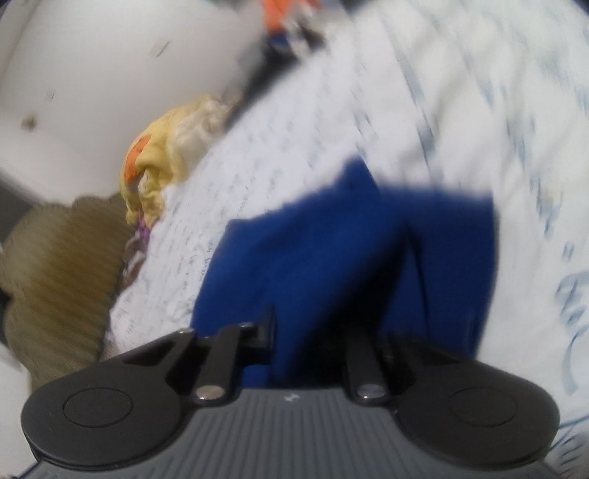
[request] Is it the point at 353,38 or the point at 118,100 that's farther from the camera?
[reply] point at 118,100
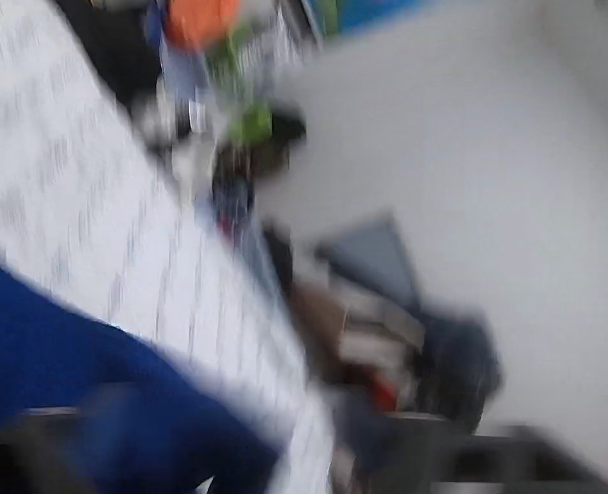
[request] Is it the point at 445,24 or the point at 2,439 that's farther from the camera?
[reply] point at 445,24
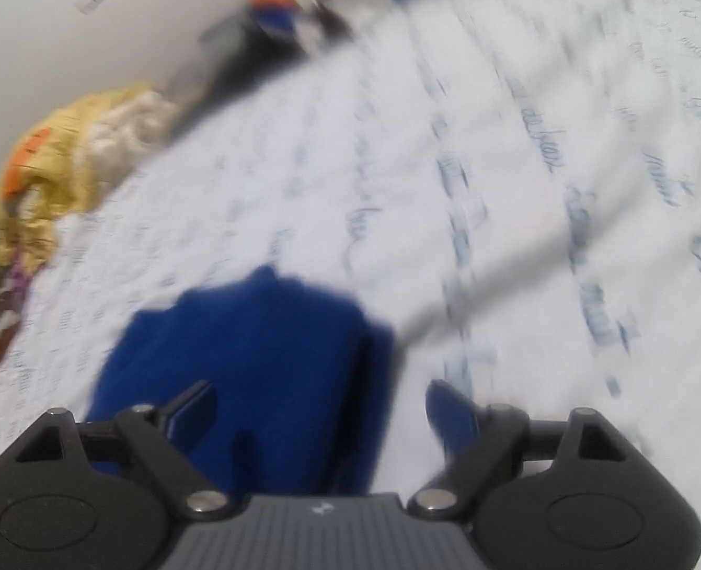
[request] Is it the point at 131,193 or the point at 53,301 that's farther from the camera?
[reply] point at 131,193
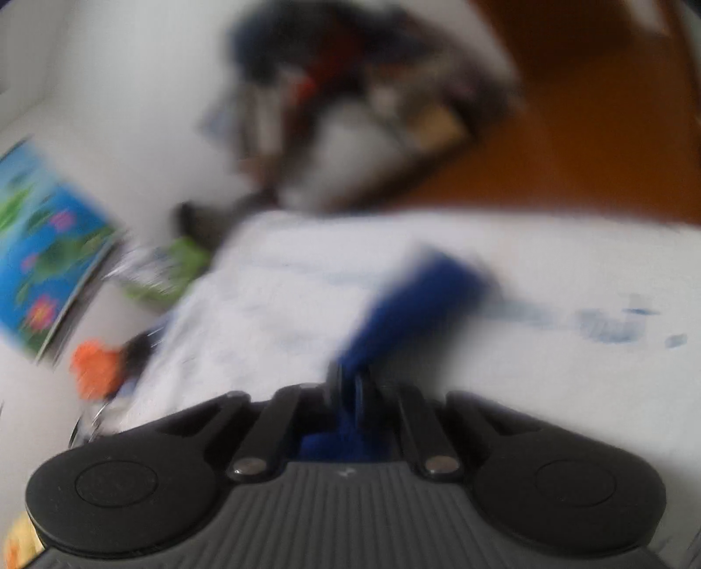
[request] Is it the point at 200,176 or the point at 416,23 that's farther from the camera?
[reply] point at 200,176
